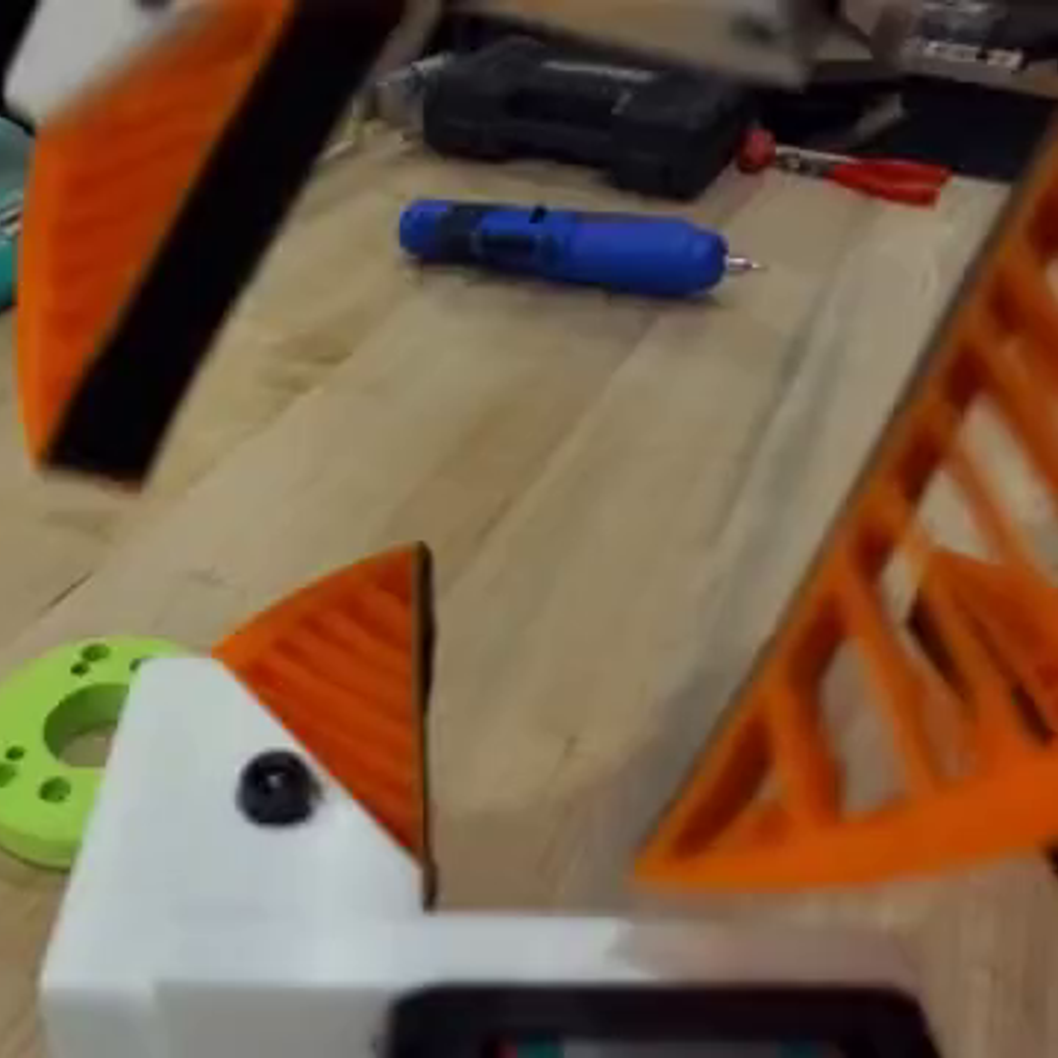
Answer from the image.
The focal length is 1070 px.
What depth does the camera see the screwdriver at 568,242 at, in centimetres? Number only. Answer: 65.7
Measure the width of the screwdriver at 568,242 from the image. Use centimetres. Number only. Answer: 4.5
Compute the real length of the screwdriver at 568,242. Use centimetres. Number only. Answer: 20.9
